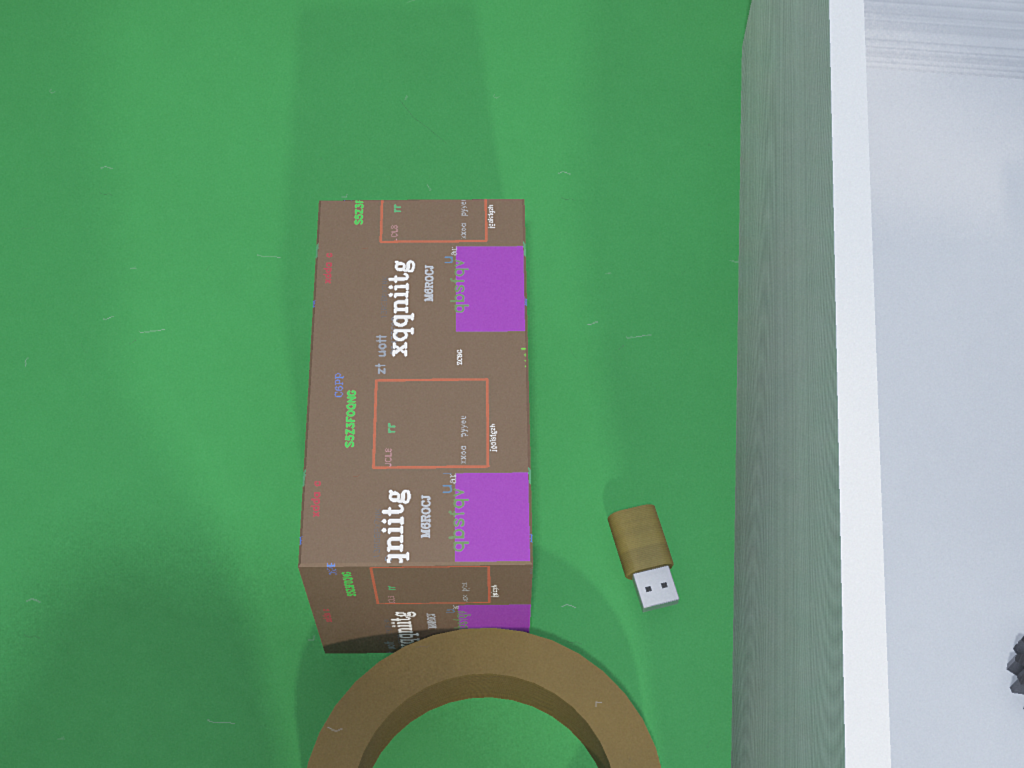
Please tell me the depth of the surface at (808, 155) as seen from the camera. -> 40 cm.
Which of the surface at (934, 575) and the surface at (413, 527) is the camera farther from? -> the surface at (934, 575)
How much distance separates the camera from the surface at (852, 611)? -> Estimated at 31 cm.
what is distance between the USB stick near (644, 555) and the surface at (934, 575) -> It comes to 9 cm.
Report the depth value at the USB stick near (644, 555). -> Depth: 49 cm.
